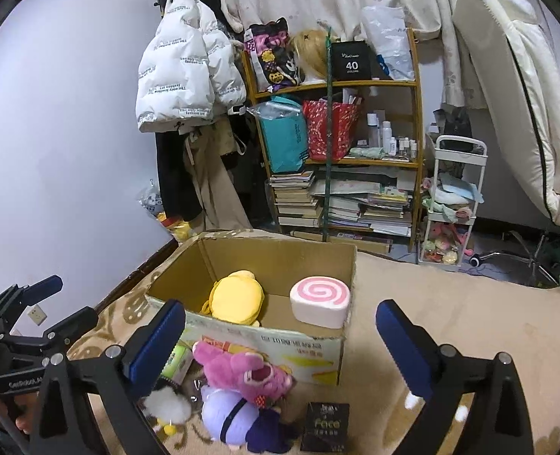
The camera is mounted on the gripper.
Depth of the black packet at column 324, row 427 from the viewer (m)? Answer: approx. 0.176 metres
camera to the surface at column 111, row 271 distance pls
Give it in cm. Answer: approx. 100.1 centimetres
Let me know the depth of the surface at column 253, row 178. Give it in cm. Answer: approx. 118.8 centimetres
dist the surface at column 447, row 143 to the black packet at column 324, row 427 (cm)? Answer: approx. 78.4 centimetres
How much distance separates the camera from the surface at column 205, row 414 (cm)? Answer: approx. 18.5 centimetres
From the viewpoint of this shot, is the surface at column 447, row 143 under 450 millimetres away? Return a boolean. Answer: false
